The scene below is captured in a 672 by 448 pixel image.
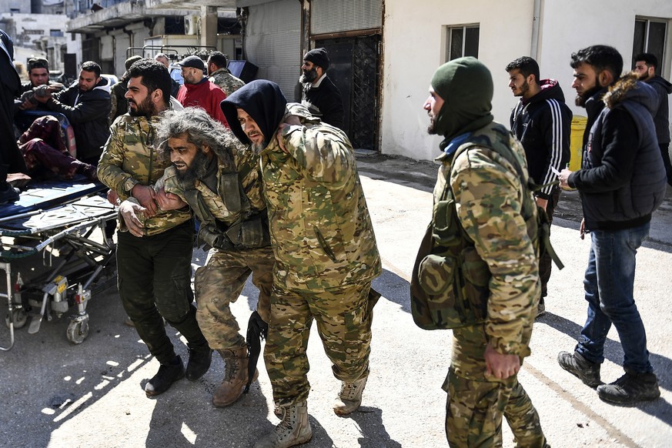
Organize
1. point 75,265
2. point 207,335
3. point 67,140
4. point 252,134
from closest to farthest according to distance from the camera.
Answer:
point 252,134, point 207,335, point 75,265, point 67,140

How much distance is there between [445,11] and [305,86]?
234 inches

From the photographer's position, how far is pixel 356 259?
2.85 m

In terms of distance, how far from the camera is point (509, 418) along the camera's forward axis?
2.54m

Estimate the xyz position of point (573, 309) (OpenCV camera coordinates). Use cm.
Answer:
(180, 65, 470)

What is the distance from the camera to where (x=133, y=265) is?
11.3 feet

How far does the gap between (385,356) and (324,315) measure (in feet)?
3.82

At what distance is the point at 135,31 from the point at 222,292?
23.7 m

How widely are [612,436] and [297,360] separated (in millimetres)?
1622

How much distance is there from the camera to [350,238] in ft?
9.27

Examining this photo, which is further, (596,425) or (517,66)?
(517,66)

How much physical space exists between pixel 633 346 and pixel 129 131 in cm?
299

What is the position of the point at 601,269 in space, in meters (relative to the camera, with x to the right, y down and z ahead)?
(1.42, 0.24, 3.30)

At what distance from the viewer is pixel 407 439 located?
309cm

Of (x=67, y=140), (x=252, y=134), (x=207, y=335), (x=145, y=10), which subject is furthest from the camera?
(x=145, y=10)

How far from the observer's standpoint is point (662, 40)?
34.7 feet

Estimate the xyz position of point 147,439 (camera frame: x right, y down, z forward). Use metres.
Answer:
(-0.94, 1.08, 3.10)

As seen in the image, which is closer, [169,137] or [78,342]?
[169,137]

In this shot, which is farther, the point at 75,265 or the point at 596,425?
the point at 75,265

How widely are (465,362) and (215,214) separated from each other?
150 centimetres

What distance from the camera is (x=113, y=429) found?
10.4ft

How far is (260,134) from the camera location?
107 inches

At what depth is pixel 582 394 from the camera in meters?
3.48
